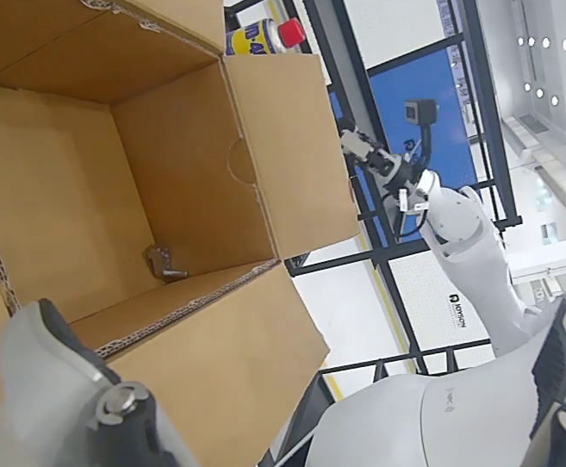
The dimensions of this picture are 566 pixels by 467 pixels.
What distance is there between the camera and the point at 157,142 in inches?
20.34

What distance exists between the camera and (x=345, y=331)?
2.666 metres

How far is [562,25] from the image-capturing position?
5.237m

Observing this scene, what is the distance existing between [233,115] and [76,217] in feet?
0.620

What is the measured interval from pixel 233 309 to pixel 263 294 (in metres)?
0.056

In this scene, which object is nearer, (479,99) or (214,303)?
(214,303)

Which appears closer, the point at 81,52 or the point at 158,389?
the point at 158,389

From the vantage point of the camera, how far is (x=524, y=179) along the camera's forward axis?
5.417 m

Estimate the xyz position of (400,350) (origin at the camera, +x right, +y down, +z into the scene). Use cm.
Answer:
(103.5, 104.0, 351.6)

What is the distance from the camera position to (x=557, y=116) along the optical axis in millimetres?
5791

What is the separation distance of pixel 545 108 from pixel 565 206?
76.11 inches

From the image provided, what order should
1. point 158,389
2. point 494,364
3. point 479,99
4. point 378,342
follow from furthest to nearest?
point 378,342, point 479,99, point 494,364, point 158,389

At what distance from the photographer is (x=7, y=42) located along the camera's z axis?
35.0 cm

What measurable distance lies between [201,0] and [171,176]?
18.4 cm

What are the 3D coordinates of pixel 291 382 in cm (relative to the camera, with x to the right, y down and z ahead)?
(0.7, 13.8, 37.6)

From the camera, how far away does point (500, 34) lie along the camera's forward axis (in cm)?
589.1

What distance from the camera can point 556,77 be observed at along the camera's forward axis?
5.692 meters

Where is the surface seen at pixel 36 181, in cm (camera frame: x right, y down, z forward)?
(-22.0, -4.6, 41.5)

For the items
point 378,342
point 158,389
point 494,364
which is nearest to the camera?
point 158,389

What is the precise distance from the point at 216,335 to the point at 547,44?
714.7cm

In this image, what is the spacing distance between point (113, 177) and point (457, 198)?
484mm

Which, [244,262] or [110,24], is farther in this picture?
[244,262]

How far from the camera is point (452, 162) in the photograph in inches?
123.28
